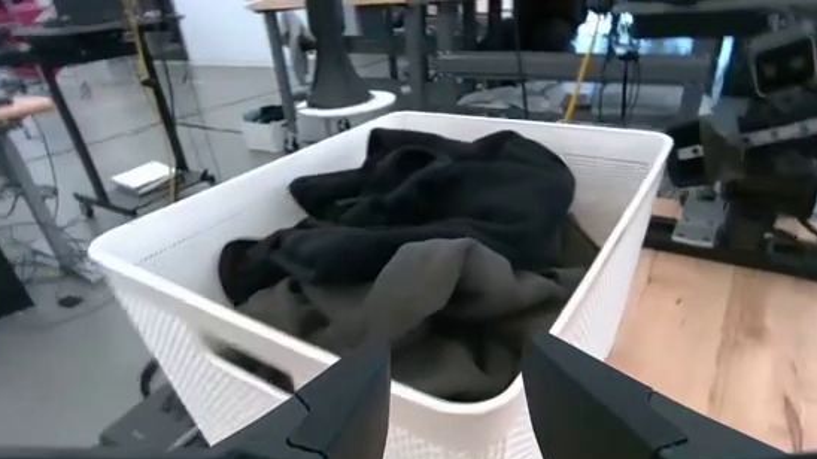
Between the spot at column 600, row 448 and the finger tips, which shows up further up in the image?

the finger tips

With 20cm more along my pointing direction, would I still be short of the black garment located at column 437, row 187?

yes

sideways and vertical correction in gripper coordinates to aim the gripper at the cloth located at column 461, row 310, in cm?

right: 1.4cm, down: 5.8cm

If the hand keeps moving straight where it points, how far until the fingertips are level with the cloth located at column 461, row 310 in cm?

15.4cm

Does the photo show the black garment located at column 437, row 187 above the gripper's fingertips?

yes

